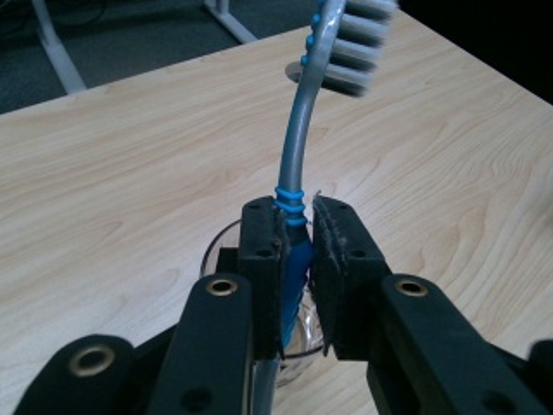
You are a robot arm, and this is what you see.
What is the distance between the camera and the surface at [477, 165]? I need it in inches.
The surface at [477, 165] sits about 16.1 inches away.
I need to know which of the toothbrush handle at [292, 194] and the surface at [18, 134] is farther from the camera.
The surface at [18, 134] sits farther back.
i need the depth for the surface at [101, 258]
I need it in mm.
I'd say 281 millimetres.
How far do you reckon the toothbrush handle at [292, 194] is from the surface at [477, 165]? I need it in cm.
Somewhere around 37.8 centimetres.
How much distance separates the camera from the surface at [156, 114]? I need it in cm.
Roughly 38.0 centimetres from the viewpoint.
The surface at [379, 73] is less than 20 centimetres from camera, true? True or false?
false
